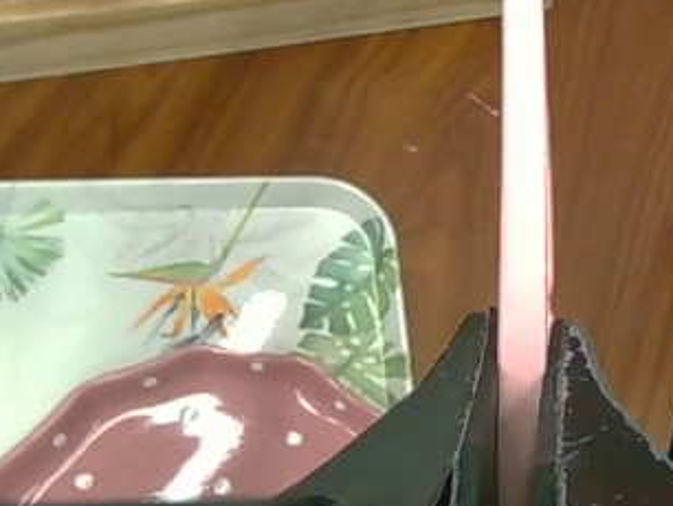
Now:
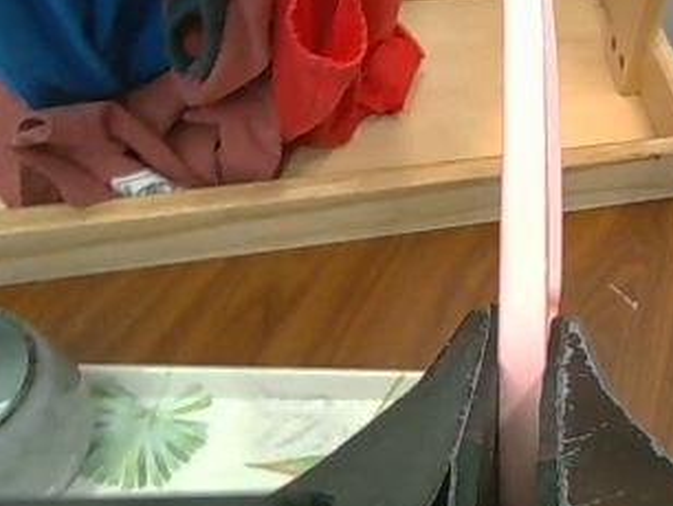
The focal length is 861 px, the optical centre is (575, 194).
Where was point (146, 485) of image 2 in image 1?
[1, 299]
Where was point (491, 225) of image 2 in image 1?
[348, 39]
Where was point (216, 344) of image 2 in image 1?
[62, 161]
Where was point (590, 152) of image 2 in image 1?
out of view
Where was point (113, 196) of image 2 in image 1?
out of view
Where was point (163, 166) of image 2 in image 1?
out of view
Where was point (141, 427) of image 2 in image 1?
out of view
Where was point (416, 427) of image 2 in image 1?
on the gripper
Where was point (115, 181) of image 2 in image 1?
out of view
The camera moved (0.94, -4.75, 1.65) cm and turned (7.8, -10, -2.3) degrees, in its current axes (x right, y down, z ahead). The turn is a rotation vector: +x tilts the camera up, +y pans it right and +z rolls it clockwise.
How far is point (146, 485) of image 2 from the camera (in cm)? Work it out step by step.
In image 1: (1, 299)
Lens distortion: too large to triangulate
Estimated depth ≈ 44.0 cm
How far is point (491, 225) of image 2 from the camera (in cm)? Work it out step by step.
In image 1: (348, 39)
Lens distortion: small
Corrected for the turn = (348, 39) rotated by (-7.8, 10, 2.3) degrees = (509, 155)
Shift in y = 155 − 225 = -70 px
Pixels from centre = 155 − 194 = -39 px
Depth = (focal length × move down − pixels from centre × move ahead) / shift = (861 × (-4.75) − (-39) × 1.65) / (-70) = (-4089.75 − (-64.35)) / (-70) = -4025.4 / (-70) = 57.5 cm
